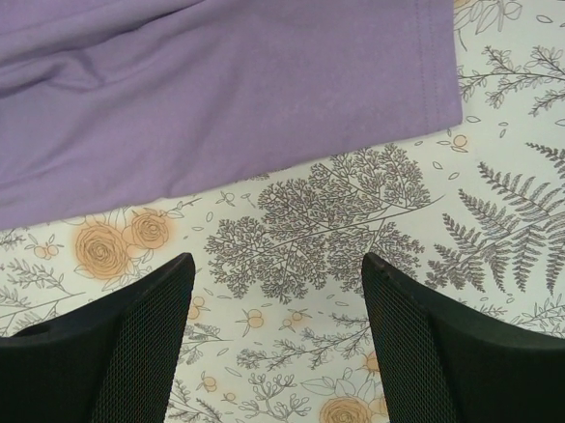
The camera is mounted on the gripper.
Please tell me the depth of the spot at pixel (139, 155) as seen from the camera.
249 mm
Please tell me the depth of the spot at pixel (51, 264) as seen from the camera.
276 mm
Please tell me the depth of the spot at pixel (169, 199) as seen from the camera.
255 mm
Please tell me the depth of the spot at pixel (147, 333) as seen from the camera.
98 mm
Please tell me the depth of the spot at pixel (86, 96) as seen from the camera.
242 mm
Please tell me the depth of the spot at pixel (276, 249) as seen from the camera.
257 mm
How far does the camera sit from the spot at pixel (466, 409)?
66 mm
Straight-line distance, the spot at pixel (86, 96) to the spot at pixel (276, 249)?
159 mm
